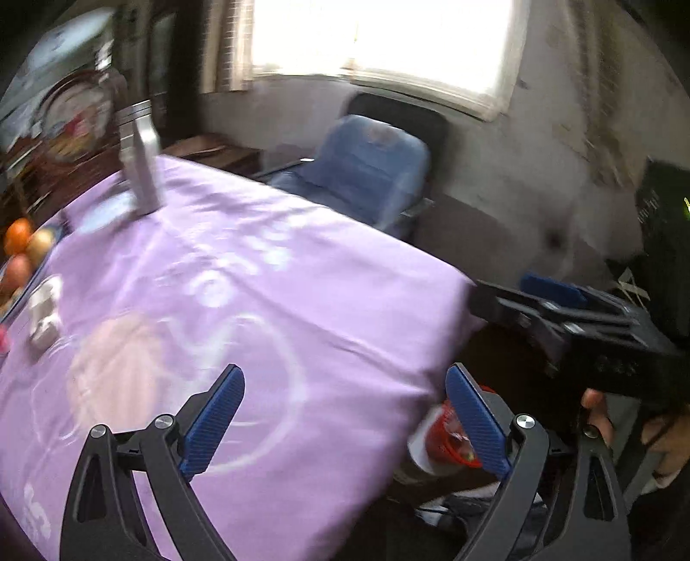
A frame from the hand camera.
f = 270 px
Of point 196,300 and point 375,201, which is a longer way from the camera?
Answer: point 375,201
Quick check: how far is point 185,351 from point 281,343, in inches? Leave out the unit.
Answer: 3.8
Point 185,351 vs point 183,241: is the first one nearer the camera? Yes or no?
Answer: yes
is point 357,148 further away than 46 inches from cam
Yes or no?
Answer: no
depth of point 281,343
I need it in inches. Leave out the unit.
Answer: 9.3
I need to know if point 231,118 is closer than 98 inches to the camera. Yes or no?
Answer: yes
